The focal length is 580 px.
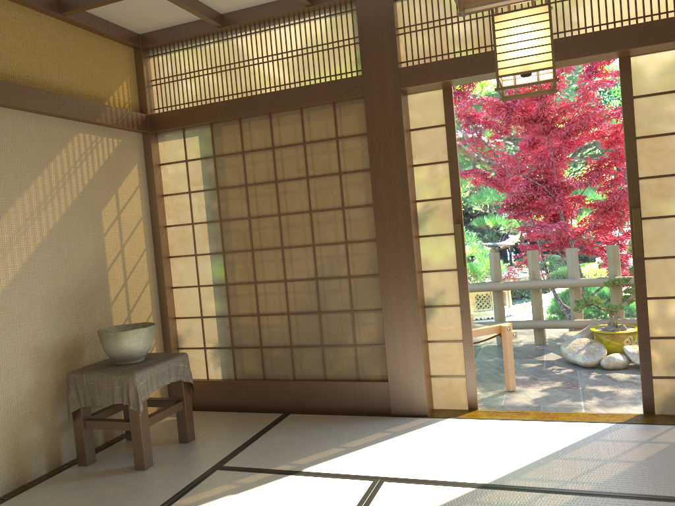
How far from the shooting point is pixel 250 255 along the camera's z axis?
4486 mm

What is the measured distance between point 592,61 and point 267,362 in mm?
3061

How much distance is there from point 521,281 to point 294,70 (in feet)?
11.4

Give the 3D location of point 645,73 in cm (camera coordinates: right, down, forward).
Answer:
(188, -110, 358)

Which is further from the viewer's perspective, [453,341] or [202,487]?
[453,341]

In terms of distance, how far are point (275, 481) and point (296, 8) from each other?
311 cm

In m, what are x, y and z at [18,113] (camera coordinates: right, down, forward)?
(-1.95, -0.85, 3.57)

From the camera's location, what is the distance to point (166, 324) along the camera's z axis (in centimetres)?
469

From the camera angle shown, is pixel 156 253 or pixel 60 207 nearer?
pixel 60 207

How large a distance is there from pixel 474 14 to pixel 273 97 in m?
1.48

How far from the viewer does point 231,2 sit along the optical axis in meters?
4.15

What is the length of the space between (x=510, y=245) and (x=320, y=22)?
658 centimetres

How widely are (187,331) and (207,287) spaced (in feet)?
1.36

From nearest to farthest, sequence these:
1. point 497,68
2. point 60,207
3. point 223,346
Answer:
point 497,68, point 60,207, point 223,346

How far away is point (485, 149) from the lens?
9.79 metres

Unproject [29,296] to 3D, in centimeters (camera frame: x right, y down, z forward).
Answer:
(-187, 27, 356)

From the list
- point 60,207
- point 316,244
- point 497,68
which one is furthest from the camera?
point 316,244

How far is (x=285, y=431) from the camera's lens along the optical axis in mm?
3922

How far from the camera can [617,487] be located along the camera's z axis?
2.74 m

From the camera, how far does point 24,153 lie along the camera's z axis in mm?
3591

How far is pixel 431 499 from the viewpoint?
2.78 metres

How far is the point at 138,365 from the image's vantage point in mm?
3605

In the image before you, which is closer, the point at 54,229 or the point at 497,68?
the point at 497,68
